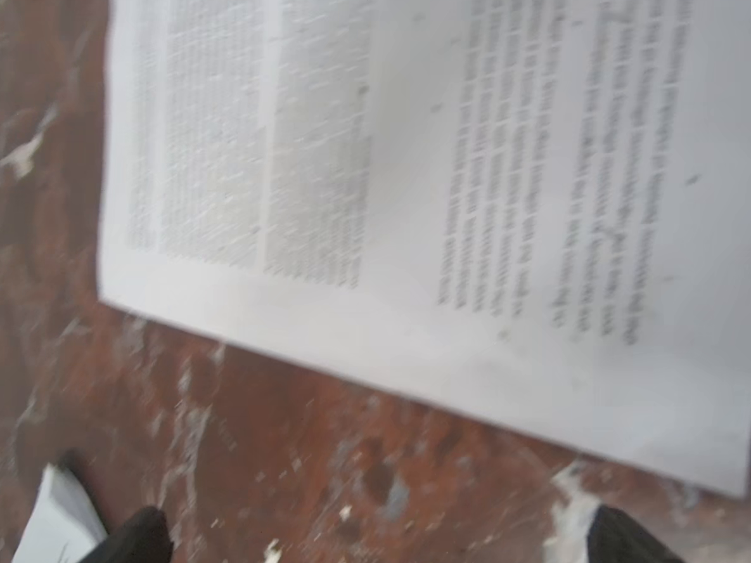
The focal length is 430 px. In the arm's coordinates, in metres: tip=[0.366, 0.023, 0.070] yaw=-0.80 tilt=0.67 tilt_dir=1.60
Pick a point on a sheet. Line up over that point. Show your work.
Sheet: pixel (439, 163)
Where the gripper would land: (463, 428)
Error right in the picture ≈ -0.009 m
Error up in the picture ≈ 0.088 m
Picture right, in the arm's axes = (cos(yaw), sin(yaw)) = (cos(-0.80), sin(-0.80)) = (0.697, -0.717)
Picture up, in the arm's axes = (-sin(yaw), cos(yaw)) = (0.717, 0.697)
Move = error right × picture right + error up × picture up = -0.009 × (0.697, -0.717) + 0.088 × (0.717, 0.697) = (0.057, 0.068) m
Goal = tip + move = (0.366, 0.023) + (0.057, 0.068) = (0.423, 0.091) m
Length of the move = √(0.057² + 0.068²) = 0.089 m
Lined up before moving (within 0.02 m)? 0.089 ≥ 0.02, so no
